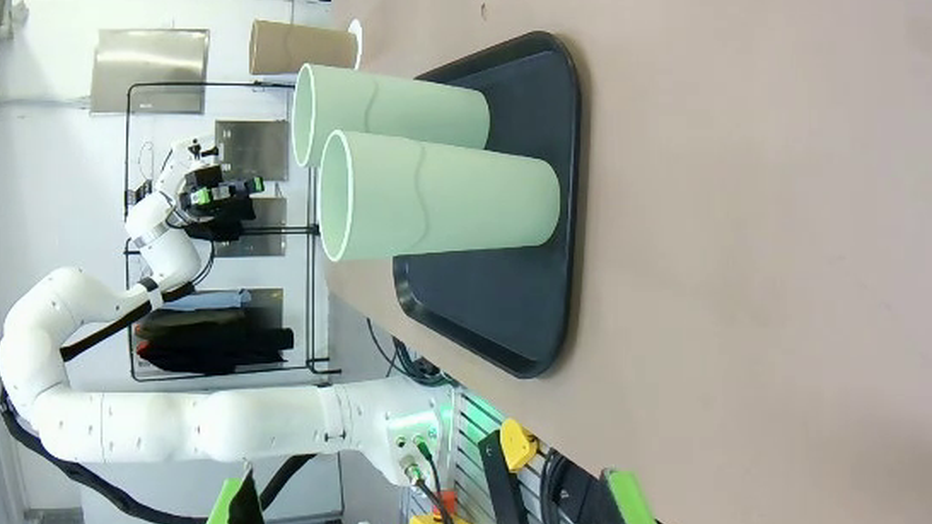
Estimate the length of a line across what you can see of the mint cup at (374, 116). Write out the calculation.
Actual size ≈ 17.2 cm
Endpoints: (292, 116), (489, 116)
Size in the image = 489 - 292 = 197 px
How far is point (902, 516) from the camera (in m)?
0.198
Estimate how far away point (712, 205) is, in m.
0.304
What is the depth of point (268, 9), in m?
3.884
